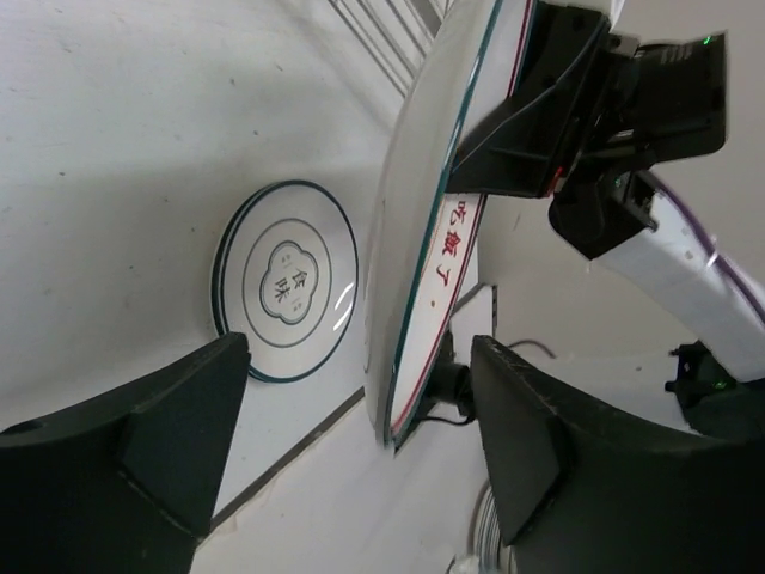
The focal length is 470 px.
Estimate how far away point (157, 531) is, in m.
0.090
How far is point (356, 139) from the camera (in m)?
0.512
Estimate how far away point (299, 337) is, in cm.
45.4
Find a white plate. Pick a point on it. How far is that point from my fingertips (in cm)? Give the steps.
Where the fingertips would meet: pixel (356, 344), depth: about 14.9 cm
White plate: pixel (285, 268), depth: about 43.0 cm
Forward = object depth - fingertip depth = 43.0 - 14.9 = 28.1 cm
Right of the fingertips: about -7.5 cm
Down from the fingertips: about -3.8 cm
Straight-line distance = sqrt(forward^2 + right^2 + down^2) = sqrt(28.1^2 + (-7.5)^2 + (-3.8)^2) = 29.3 cm
